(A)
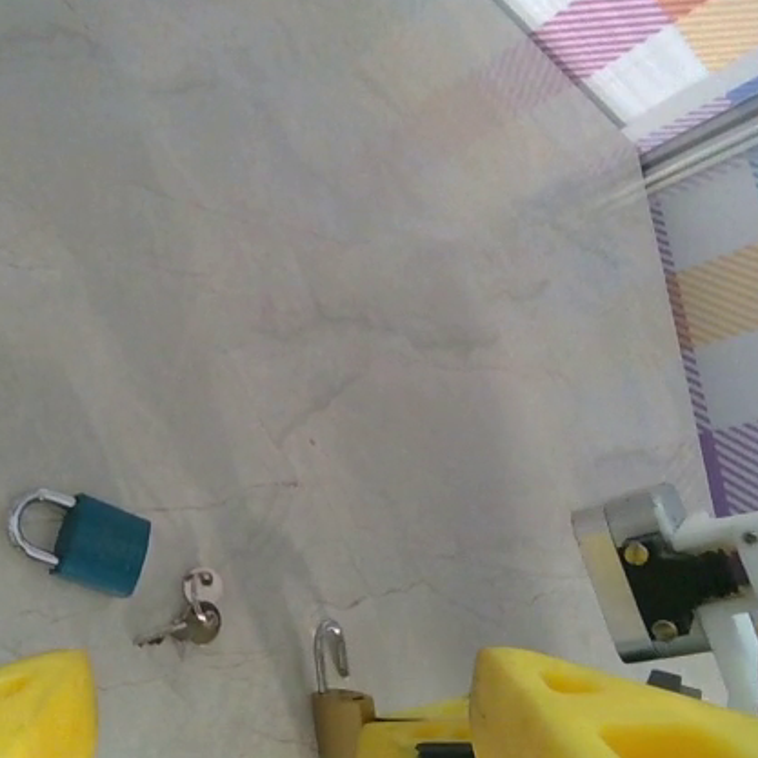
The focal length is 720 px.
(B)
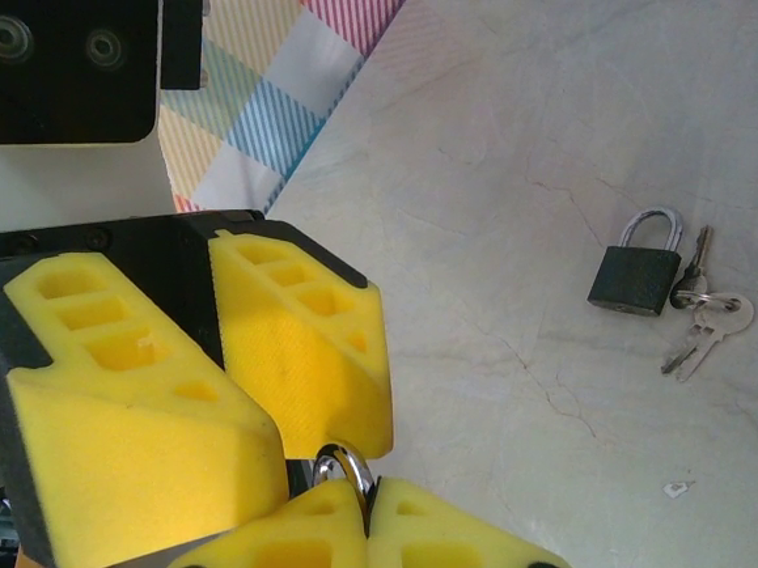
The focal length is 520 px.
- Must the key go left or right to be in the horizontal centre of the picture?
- Left
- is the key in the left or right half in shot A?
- Left
